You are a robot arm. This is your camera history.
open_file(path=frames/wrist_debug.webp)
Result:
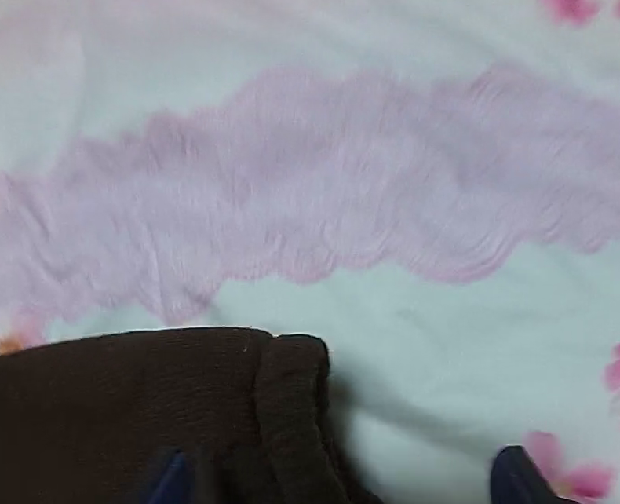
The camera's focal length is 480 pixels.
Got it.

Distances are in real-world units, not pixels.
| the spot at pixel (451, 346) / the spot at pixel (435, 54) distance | 18 cm. |
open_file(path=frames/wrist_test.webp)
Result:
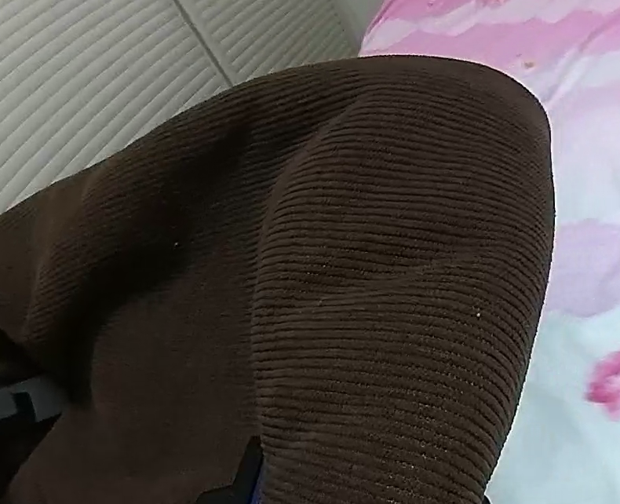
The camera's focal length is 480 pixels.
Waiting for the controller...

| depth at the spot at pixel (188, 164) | 14 cm. |
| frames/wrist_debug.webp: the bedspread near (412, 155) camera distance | 26 cm. |
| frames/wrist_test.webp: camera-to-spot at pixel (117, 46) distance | 121 cm. |
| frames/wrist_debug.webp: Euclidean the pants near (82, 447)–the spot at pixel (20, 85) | 33 cm. |
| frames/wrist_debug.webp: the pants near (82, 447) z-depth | 16 cm. |
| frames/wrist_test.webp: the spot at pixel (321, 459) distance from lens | 8 cm. |
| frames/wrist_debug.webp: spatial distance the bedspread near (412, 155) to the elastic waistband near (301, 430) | 16 cm. |
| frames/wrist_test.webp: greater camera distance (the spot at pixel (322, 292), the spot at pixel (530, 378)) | The spot at pixel (530, 378). |
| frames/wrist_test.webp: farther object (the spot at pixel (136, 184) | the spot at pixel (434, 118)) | The spot at pixel (136, 184). |
